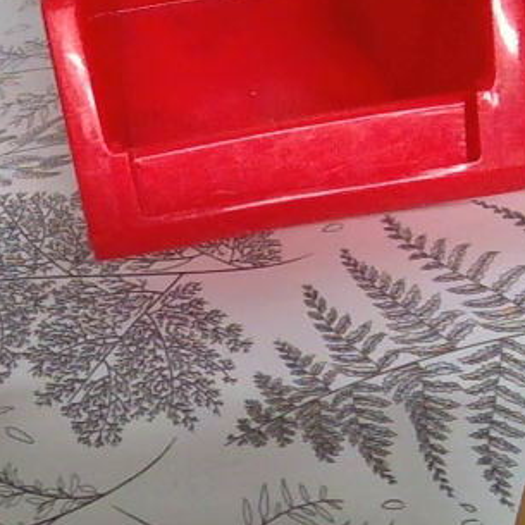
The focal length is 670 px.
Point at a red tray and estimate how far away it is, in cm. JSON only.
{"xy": [288, 40], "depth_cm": 27.9}
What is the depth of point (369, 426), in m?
0.168
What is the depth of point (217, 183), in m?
0.184
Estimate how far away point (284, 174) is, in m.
0.183
